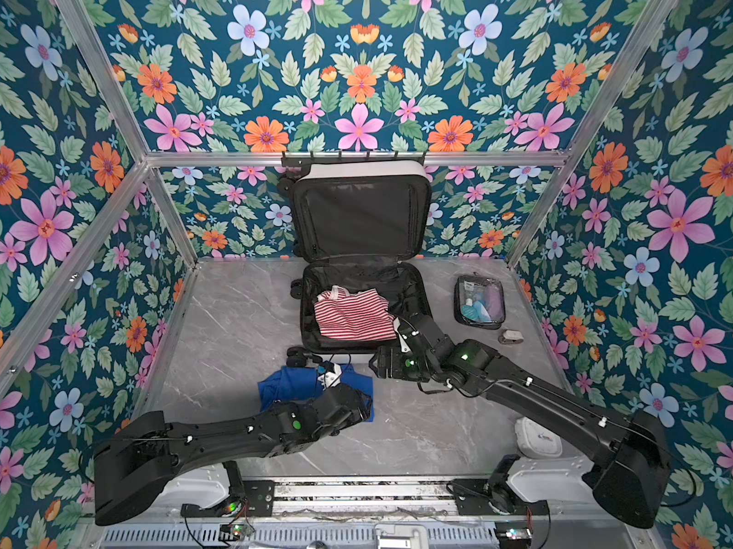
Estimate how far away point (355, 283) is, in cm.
111.4
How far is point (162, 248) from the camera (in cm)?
108.7
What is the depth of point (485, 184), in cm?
102.5
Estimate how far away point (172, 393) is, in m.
0.92
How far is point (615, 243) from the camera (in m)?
0.81
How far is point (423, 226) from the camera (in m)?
0.96
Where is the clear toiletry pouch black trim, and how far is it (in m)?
(479, 300), 1.095 m
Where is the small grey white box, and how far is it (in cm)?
(509, 336), 97.6 cm
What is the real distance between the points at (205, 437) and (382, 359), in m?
0.37
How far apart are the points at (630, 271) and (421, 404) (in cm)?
58.5
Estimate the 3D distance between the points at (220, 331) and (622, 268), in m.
1.08
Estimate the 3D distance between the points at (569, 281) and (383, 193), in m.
0.61
